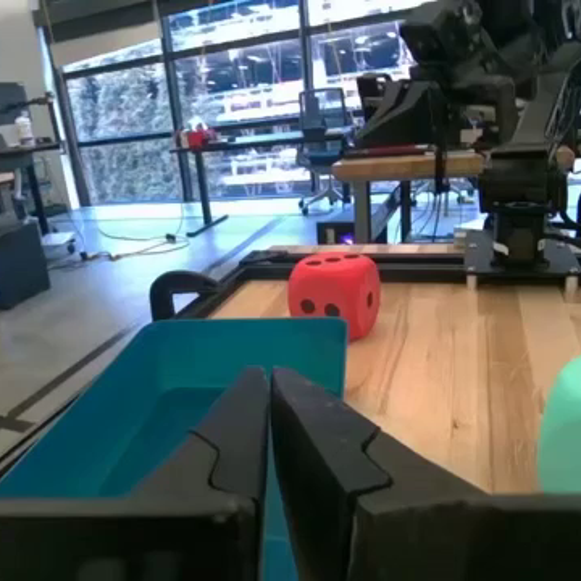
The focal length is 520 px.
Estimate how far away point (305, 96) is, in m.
4.049
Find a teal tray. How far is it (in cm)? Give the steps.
Location: (121, 428)
Edge pixels: (15, 465), (336, 319)
Size in pixels = √((336 − 15)² + (465 − 319)²) = 353 px
True size ≈ 26.9 cm
Distance = focal length × true size ÷ size in pixels = 520 × 26.9 ÷ 353 = 39.6 cm
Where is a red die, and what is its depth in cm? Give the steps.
Location: (334, 281)
Edge pixels: (292, 272), (378, 306)
Size in pixels = √((378 − 292)² + (306 − 272)²) = 92 px
True size ≈ 10.3 cm
Distance = focal length × true size ÷ size in pixels = 520 × 10.3 ÷ 92 = 58.2 cm
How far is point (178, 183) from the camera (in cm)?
517.4
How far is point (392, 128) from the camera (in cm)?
48.0
